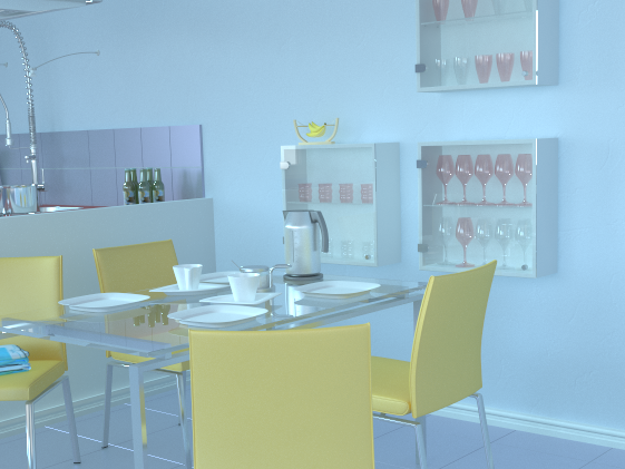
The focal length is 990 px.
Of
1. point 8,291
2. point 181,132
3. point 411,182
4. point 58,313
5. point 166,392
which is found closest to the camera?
point 58,313

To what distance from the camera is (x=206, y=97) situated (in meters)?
4.32

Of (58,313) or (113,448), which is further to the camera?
(113,448)

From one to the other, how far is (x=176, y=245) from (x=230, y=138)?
0.51m

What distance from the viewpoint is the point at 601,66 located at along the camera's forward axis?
3196 millimetres

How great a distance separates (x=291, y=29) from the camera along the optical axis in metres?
3.99

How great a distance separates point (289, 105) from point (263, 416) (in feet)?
7.58

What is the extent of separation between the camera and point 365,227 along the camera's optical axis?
364 cm

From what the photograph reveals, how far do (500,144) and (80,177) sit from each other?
242cm

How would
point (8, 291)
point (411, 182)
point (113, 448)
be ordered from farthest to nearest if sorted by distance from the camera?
point (411, 182)
point (113, 448)
point (8, 291)

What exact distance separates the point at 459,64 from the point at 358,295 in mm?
956

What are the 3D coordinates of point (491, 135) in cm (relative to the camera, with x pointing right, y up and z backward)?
(62, 34, -346)

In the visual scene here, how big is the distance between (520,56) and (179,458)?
1.72 metres

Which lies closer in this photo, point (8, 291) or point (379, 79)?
point (8, 291)

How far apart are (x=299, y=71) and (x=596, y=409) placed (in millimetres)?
1729

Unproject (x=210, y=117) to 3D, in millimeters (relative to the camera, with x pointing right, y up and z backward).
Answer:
(-447, 508, -4322)

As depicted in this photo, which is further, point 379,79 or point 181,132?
point 181,132

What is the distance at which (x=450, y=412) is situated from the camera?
3.66m

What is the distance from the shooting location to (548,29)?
322cm

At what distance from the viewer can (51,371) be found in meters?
2.98

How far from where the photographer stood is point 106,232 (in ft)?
12.8

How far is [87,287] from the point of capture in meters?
3.84

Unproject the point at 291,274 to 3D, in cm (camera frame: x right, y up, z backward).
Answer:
(-7, -13, -323)
